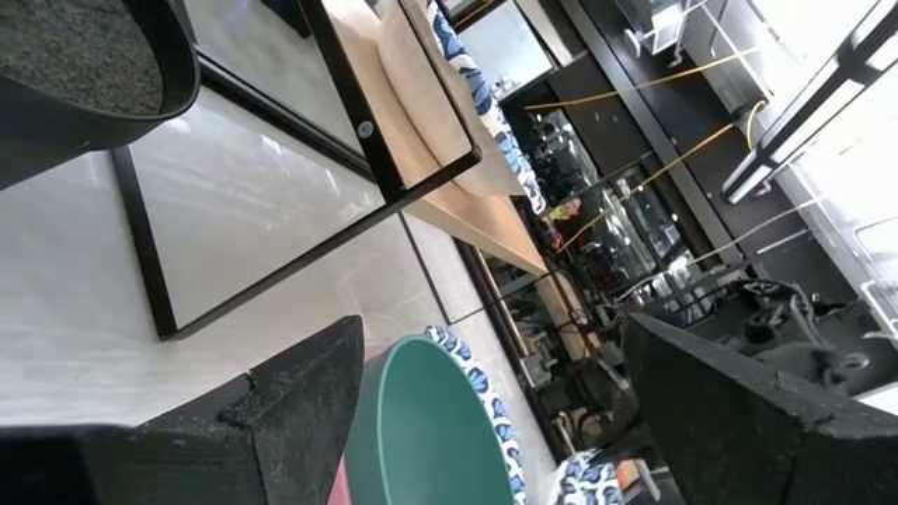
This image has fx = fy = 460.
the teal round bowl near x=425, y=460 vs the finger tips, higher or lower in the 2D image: lower
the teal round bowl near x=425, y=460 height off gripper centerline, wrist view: down 6 inches
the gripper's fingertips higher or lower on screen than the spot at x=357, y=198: lower
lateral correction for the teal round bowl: left
